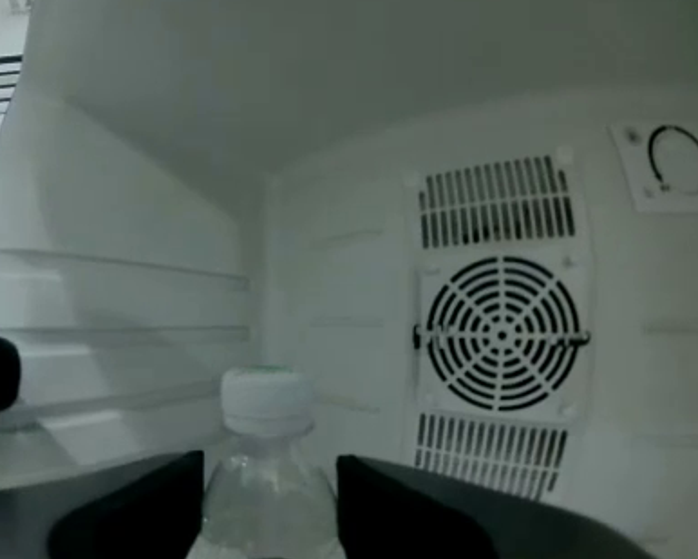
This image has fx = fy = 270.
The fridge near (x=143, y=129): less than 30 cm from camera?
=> Yes.
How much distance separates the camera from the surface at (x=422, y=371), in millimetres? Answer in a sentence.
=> The distance from the camera to the surface at (x=422, y=371) is 159 mm.
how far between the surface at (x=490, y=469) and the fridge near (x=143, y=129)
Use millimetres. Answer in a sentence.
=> The segment joining the surface at (x=490, y=469) and the fridge near (x=143, y=129) has a length of 297 mm.
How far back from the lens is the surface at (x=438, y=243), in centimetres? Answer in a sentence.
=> The camera sees the surface at (x=438, y=243) at a depth of 16.9 cm.
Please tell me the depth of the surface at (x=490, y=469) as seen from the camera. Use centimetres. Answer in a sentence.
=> The range from the camera to the surface at (x=490, y=469) is 13.6 cm.
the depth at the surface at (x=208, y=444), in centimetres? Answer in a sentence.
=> The surface at (x=208, y=444) appears at a camera distance of 16.3 cm.
